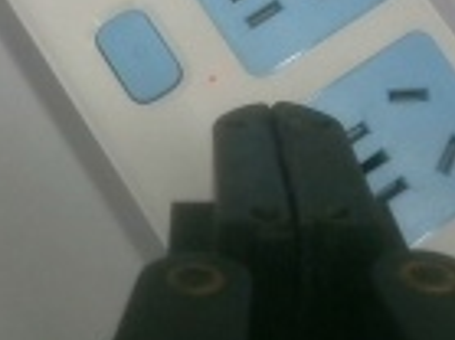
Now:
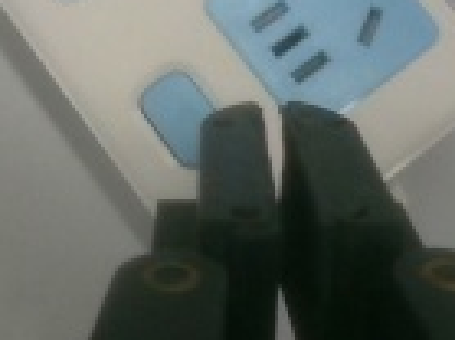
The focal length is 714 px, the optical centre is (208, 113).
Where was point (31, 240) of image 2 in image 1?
[82, 329]
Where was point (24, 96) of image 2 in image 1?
[81, 180]
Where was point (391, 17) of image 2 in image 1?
out of view
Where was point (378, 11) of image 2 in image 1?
out of view
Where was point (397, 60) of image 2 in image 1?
out of view
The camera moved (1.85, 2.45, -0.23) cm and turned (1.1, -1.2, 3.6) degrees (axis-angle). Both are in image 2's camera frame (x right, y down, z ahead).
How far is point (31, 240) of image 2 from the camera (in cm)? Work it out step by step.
In image 1: (82, 329)
Lens distortion: small
Without the rotation = (82, 329) rotated by (-1.1, 1.2, -3.6) degrees = (111, 350)
Disparity in y = 350 - 240 = 110 px
Pixels from centre = 350 - 113 = 237 px
Depth = (focal length · move down - pixels from centre · move ahead) / disparity = (714 · 2.45 - 237 · (-0.23)) / 110 = (1749.3 - (-54.51)) / 110 = 1803.81 / 110 = 16.4 cm
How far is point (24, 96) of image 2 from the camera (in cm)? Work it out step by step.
In image 1: (81, 180)
Lens distortion: small
Without the rotation = (81, 180) rotated by (-1.1, 1.2, -3.6) degrees = (101, 201)
Disparity in y = 201 - 96 = 105 px
Pixels from centre = 201 - 113 = 88 px
Depth = (focal length · move down - pixels from centre · move ahead) / disparity = (714 · 2.45 - 88 · (-0.23)) / 105 = (1749.3 - (-20.24)) / 105 = 1769.54 / 105 = 16.9 cm
